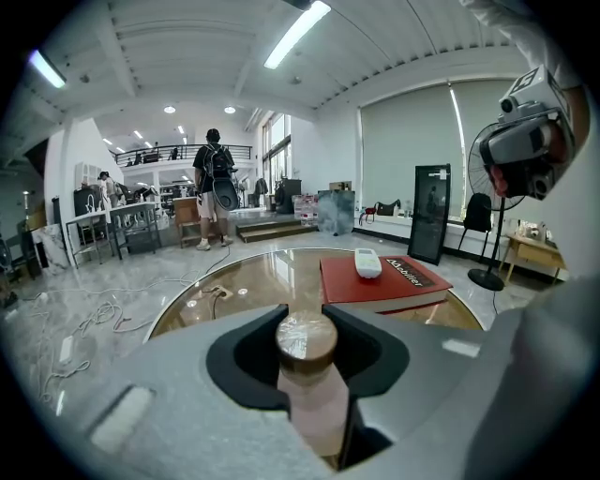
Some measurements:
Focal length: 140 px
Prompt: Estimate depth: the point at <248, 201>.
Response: Its depth is about 6736 mm.

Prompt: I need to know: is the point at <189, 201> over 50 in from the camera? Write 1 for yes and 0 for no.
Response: 1

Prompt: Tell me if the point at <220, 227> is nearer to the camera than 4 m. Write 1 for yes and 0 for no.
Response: 1

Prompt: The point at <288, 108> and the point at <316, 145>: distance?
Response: It comes to 1048 mm.

